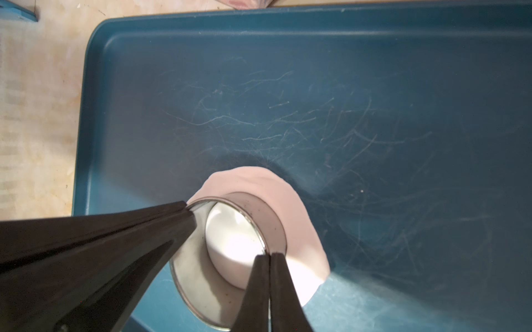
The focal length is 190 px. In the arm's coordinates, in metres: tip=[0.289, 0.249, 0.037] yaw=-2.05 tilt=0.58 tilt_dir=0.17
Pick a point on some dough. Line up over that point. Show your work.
Dough: at (299, 218)
Spot straight below the gripper: (279, 253)
Error right in the picture ≈ 0.010 m
Error up in the picture ≈ 0.019 m
Picture right, in the arm's axes = (cos(yaw), sin(yaw)) = (cos(-2.05), sin(-2.05)) = (-0.461, -0.887)
Picture up, in the arm's axes = (-sin(yaw), cos(yaw)) = (0.887, -0.461)
Move = error right * picture right + error up * picture up = 0.010 * (-0.461, -0.887) + 0.019 * (0.887, -0.461) = (0.012, -0.018) m
Target = tip + move = (0.289, 0.249) + (0.012, -0.018) = (0.301, 0.231) m
Distance to move = sqrt(0.012^2 + (-0.018)^2) = 0.022 m
Lined up to begin with (within 0.02 m)? 0.022 >= 0.02, so no
